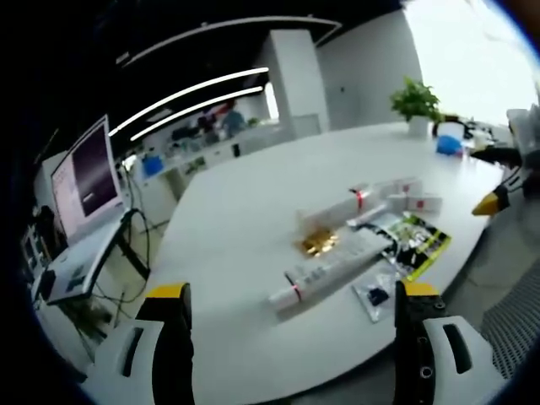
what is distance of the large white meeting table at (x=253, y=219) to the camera 0.397 m
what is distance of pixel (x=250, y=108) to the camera 5.051 m
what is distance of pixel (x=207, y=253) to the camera 0.323 m
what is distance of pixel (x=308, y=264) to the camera 0.217 m
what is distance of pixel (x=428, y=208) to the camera 0.268 m
